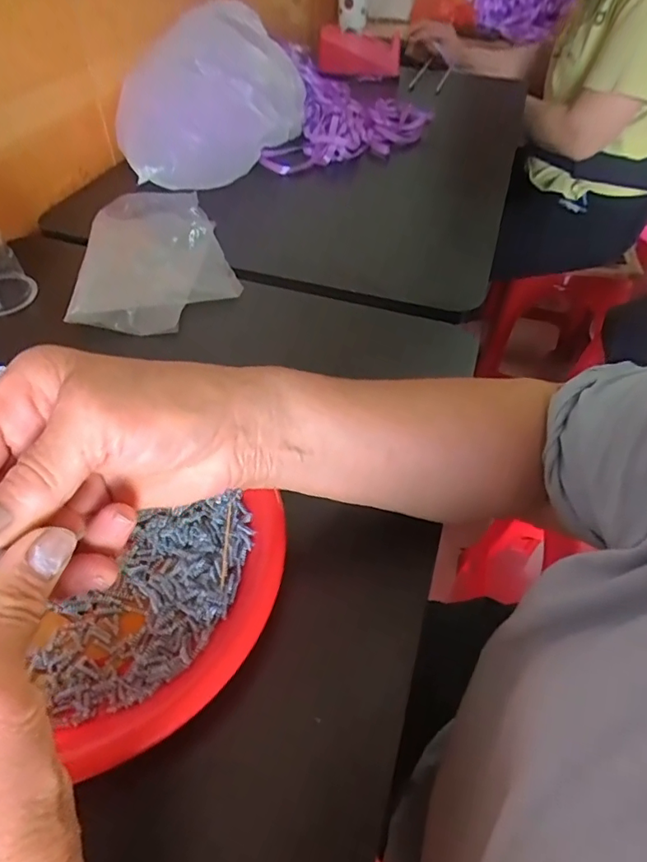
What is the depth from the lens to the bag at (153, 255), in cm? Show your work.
Opposite edges: (74, 287), (242, 286)
True size parallel to the image plane: about 16.8 cm
Size in pixels = sqrt((242 - 74)^2 + (287 - 286)^2) = 168 px
Focal length: about 530 px
Depth = focal length * true size / size in pixels = 530 * 16.8 / 168 = 53.0 cm
